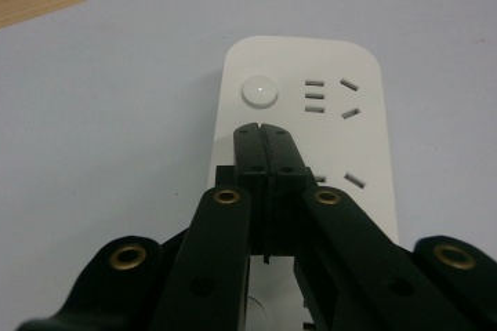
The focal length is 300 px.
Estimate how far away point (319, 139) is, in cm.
11.8
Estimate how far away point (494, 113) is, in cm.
15.7
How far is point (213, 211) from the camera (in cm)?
6.9
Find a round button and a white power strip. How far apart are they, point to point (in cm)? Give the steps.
Round button: pixel (260, 87), depth ≈ 12.6 cm
White power strip: pixel (300, 86), depth ≈ 12.8 cm
Difference across the image ≈ 1.7 cm
Depth difference = 12.8 - 12.6 = 0.2 cm
Straight-line distance = √(difference across the image² + depth difference²) = √(1.7² + 0.2²) = 1.7 cm
